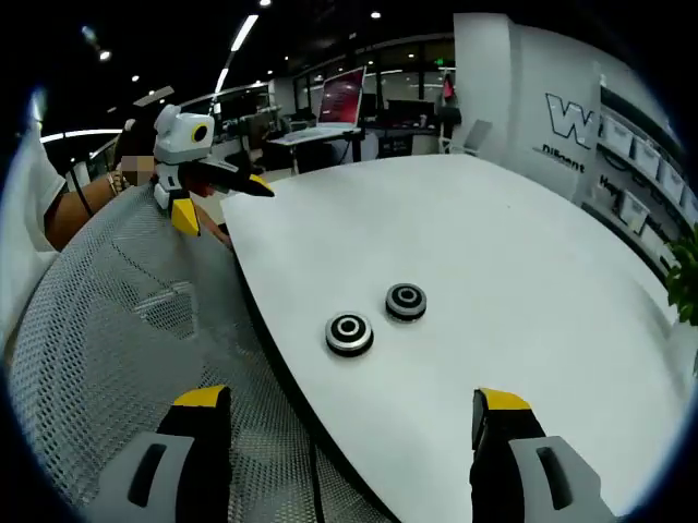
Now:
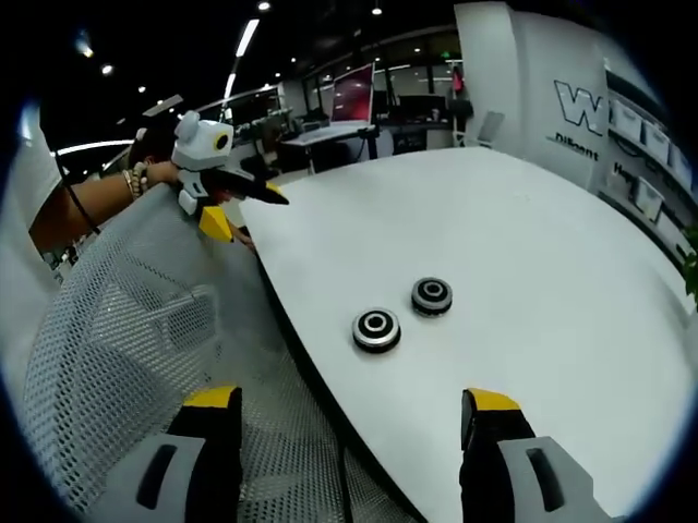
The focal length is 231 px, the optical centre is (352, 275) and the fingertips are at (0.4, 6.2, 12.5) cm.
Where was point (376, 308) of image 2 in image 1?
[349, 313]
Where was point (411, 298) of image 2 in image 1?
[385, 303]
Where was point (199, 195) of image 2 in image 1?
[171, 188]
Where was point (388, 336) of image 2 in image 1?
[361, 341]
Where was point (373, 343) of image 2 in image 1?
[346, 347]
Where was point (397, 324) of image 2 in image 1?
[370, 328]
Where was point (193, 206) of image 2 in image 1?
[166, 200]
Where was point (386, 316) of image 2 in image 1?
[359, 320]
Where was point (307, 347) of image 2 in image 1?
[279, 347]
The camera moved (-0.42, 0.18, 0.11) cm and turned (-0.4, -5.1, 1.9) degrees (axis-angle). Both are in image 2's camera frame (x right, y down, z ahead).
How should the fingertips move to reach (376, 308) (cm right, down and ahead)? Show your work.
Match in image 1: (349, 313)
Lens distortion: small
Corrected for the turn = (349, 313) rotated by (0.4, 5.1, -1.9) degrees = (371, 311)
Shift in x = 371 - 376 = -5 px, too small to triangulate
Depth ≈ 21.7 cm
Right of the camera = (x - centre x) * depth / focal length = (376 - 352) * 21.7 / 231 = 2.3 cm
Down from the camera = (y - centre y) * depth / focal length = (308 - 275) * 21.7 / 231 = 3.1 cm
From the fingertips = (right, down, depth) - fingertips = (2.3, 3.1, 21.7) - (0.4, 6.2, 12.5) = (1.9, -3.1, 9.2) cm
Between the fingers? no
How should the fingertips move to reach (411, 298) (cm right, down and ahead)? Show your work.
Match in image 1: (385, 303)
Lens distortion: small
Corrected for the turn = (385, 303) rotated by (0.4, 5.1, -1.9) degrees = (407, 300)
Shift in x = 407 - 411 = -4 px, too small to triangulate
Depth ≈ 23.3 cm
Right of the camera ≈ 6.1 cm
Down from the camera ≈ 2.3 cm
From the fingertips = (right, down, depth) - fingertips = (6.1, 2.3, 23.3) - (0.4, 6.2, 12.5) = (5.7, -3.9, 10.8) cm
Between the fingers? no
